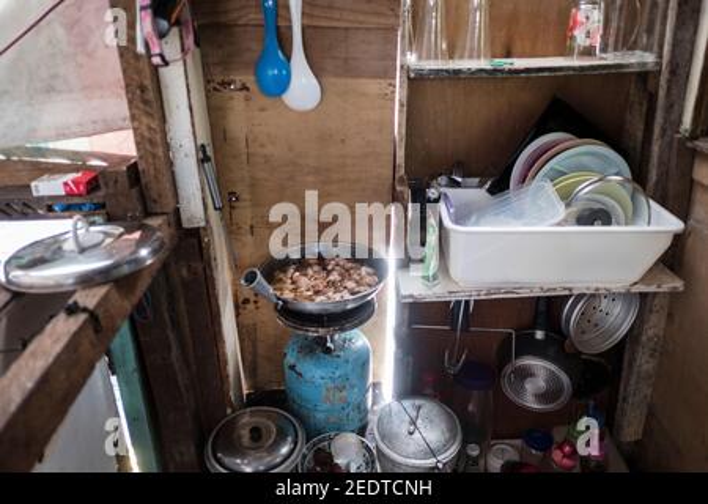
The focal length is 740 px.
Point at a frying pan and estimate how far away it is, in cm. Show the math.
Location: (313, 252)
Edge pixels: (241, 284), (387, 270)
Apparent size = √((387 - 241)² + (284 - 270)²) = 147 px
Physical size ≈ 36.0 cm
Depth = focal length · physical size / apparent size = 740 · 36.0 / 147 = 181.2 cm
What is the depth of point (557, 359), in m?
1.929
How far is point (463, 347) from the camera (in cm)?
204.4
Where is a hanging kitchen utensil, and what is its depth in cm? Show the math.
Location: (537, 367)
Edge pixels: (538, 298), (543, 410)
Apparent size = √((543 - 538)² + (410 - 298)²) = 112 px
Physical size ≈ 29.3 cm
Depth = focal length · physical size / apparent size = 740 · 29.3 / 112 = 193.6 cm
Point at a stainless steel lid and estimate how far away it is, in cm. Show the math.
Location: (257, 441)
Edge pixels: (208, 449), (304, 435)
Apparent size = √((304 - 208)² + (449 - 435)²) = 97 px
Physical size ≈ 22.8 cm
Depth = focal length · physical size / apparent size = 740 · 22.8 / 97 = 173.9 cm
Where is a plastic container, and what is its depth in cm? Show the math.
Location: (551, 249)
Edge pixels: (444, 246), (664, 249)
Apparent size = √((664 - 444)² + (249 - 246)²) = 220 px
Physical size ≈ 47.1 cm
Depth = focal length · physical size / apparent size = 740 · 47.1 / 220 = 158.4 cm
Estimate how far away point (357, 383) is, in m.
1.874
